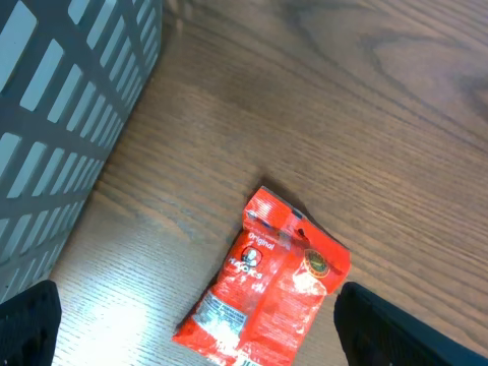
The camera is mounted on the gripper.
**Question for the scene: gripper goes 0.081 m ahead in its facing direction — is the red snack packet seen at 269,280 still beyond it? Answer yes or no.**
Yes

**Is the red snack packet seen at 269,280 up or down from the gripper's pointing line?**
Down

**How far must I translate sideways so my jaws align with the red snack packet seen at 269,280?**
Right 0.066 m

